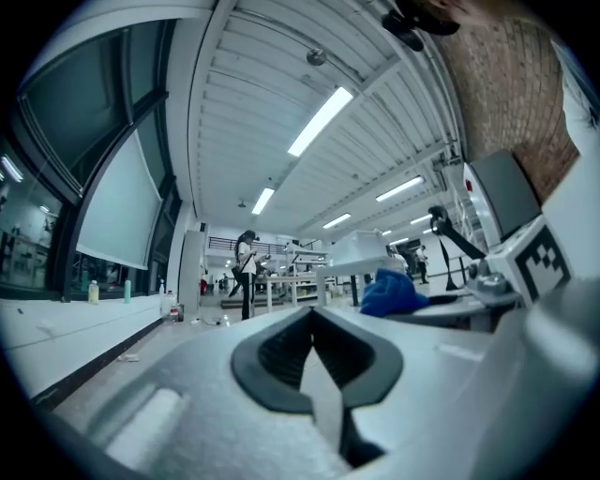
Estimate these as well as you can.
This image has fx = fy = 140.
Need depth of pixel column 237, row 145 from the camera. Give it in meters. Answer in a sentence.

The distance from the camera to pixel column 237, row 145 is 1.95 metres.

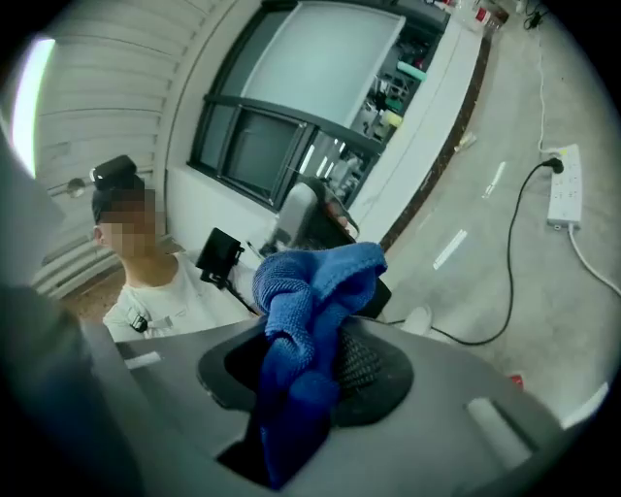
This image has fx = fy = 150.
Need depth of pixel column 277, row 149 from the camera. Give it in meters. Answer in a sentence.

The distance from the camera to pixel column 277, row 149 is 1.27 metres.

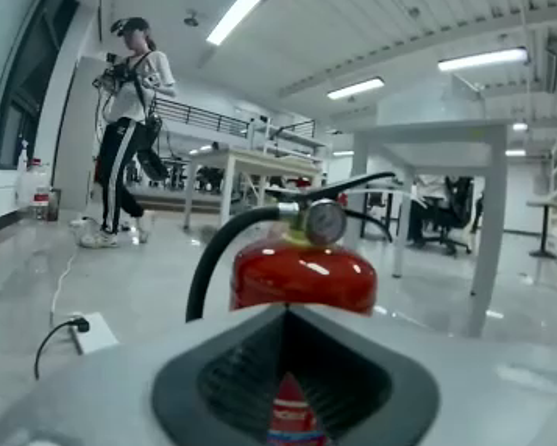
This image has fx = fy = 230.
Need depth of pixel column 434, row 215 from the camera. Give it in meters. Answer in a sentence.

The distance from the camera to pixel column 434, row 215 is 2.27 metres.

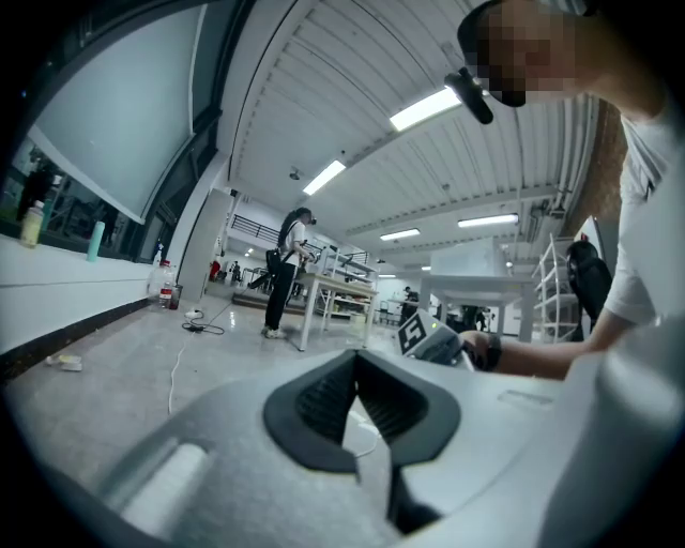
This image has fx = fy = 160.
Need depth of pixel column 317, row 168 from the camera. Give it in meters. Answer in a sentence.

The distance from the camera to pixel column 317, row 168 is 2.61 metres.

